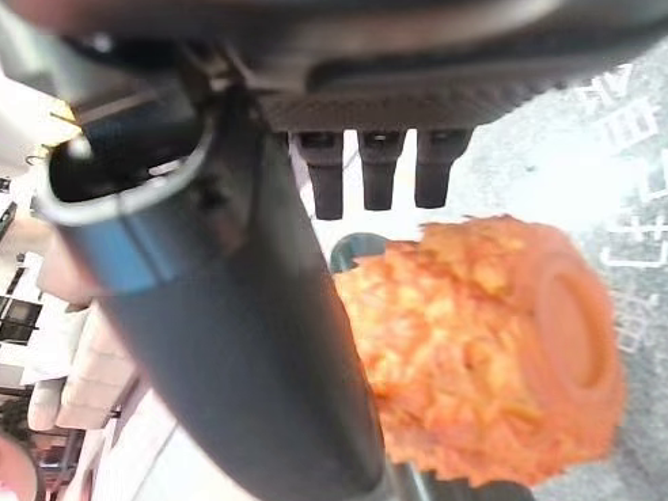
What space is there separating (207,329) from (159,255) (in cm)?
1.3

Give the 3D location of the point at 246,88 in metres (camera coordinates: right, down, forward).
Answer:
(-0.012, -0.023, 0.057)

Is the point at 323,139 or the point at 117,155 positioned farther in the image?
the point at 323,139

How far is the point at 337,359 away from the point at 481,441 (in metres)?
0.06

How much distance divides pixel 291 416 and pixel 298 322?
21mm

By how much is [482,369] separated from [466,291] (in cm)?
2.1

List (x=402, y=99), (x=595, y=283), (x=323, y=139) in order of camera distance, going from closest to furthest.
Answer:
(x=402, y=99), (x=323, y=139), (x=595, y=283)

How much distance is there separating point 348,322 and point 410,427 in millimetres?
44

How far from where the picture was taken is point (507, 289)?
11.2cm

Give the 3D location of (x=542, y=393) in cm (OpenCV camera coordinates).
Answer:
(5.5, 3.8, 10.9)

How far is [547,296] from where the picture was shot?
0.382 ft

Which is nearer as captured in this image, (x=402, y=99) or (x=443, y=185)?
(x=402, y=99)

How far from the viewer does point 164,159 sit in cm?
5.0

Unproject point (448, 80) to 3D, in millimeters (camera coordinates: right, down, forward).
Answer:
(17, -25, 60)

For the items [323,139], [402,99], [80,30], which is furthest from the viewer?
[323,139]

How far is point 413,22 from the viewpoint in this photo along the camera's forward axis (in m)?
0.05

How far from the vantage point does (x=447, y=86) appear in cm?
6.2

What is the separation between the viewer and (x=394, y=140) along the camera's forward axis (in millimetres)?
111

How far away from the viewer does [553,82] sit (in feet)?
0.21

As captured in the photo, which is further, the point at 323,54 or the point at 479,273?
the point at 479,273

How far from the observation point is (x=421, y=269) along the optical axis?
11.9cm

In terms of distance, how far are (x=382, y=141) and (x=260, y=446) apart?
7.8cm

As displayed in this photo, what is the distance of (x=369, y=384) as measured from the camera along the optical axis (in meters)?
0.10
